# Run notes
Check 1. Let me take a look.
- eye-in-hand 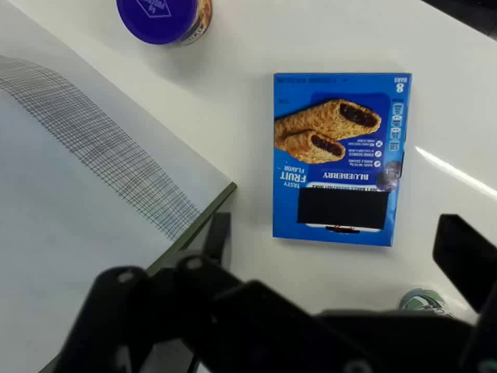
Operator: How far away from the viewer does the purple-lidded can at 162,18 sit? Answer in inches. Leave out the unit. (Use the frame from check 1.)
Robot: 15.7
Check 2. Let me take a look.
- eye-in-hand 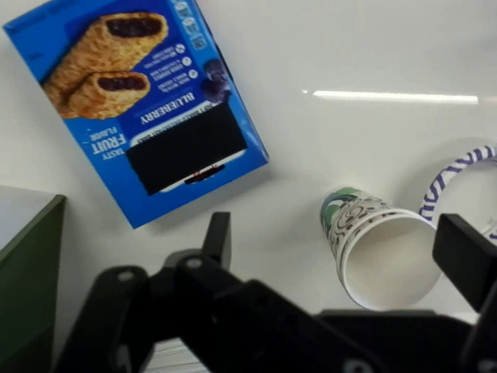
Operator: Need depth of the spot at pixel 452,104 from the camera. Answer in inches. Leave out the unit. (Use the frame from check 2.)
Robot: 15.5
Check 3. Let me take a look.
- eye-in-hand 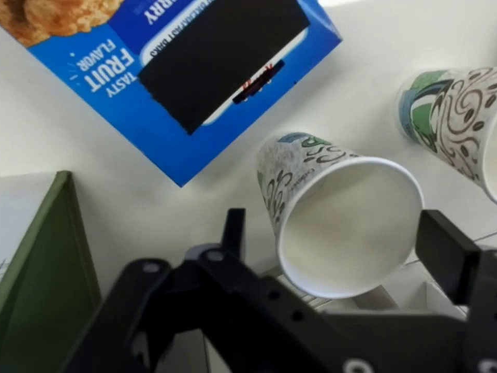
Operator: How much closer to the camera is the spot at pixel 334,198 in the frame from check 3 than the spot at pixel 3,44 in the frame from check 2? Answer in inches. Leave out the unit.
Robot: 3.1
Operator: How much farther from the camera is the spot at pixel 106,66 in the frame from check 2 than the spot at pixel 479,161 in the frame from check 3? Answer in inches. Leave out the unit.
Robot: 4.1
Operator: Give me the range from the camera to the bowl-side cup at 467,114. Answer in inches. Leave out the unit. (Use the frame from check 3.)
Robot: 8.8
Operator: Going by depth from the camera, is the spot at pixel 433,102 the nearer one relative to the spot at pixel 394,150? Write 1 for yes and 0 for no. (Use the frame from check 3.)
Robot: 1
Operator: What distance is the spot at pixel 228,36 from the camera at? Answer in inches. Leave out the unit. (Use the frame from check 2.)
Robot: 14.0
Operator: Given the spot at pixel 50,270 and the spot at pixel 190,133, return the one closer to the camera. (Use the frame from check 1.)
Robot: spot at pixel 50,270
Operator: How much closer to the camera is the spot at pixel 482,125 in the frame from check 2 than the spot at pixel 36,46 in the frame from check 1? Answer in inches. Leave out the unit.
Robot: 2.8
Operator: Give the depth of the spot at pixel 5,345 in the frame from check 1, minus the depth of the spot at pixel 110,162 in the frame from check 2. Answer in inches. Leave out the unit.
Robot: -3.9
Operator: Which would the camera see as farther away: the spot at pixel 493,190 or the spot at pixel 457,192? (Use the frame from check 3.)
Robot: spot at pixel 457,192
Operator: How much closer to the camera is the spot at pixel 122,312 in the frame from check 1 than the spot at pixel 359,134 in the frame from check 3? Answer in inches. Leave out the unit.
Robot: 8.6
